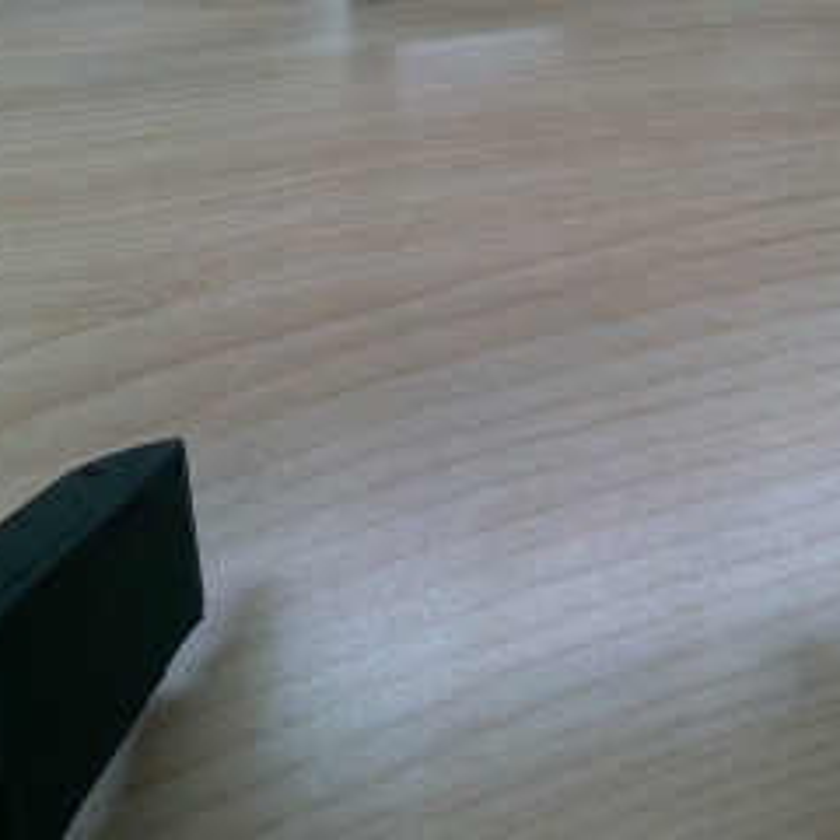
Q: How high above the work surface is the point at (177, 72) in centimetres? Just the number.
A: 0.0
